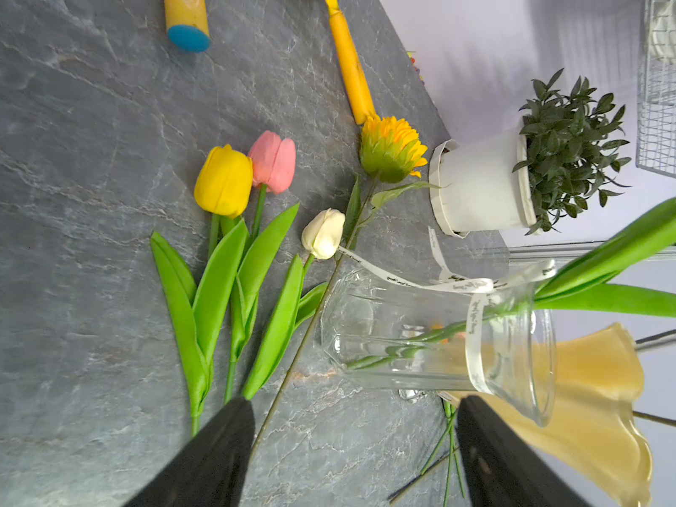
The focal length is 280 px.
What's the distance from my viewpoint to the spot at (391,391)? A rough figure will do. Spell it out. thirty-six centimetres
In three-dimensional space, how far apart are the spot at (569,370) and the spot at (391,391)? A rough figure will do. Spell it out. nineteen centimetres
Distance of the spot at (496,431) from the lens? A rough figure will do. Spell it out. seven centimetres
